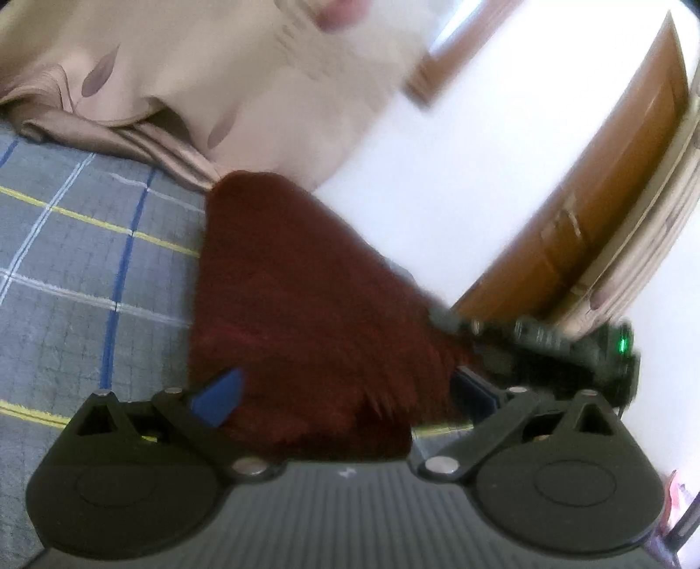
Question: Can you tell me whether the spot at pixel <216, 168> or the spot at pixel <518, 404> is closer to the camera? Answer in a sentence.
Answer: The spot at pixel <518, 404> sits closer.

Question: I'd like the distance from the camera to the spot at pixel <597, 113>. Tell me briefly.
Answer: Looks like 0.621 m.

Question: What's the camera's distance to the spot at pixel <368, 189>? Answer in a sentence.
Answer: Its depth is about 0.613 m.

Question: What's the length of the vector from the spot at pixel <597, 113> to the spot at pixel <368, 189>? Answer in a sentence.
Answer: That's roughly 0.754 m.

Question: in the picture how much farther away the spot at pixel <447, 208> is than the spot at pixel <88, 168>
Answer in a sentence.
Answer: It's 0.413 m farther away.

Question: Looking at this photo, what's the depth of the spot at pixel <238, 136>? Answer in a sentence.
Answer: That's 0.462 m.

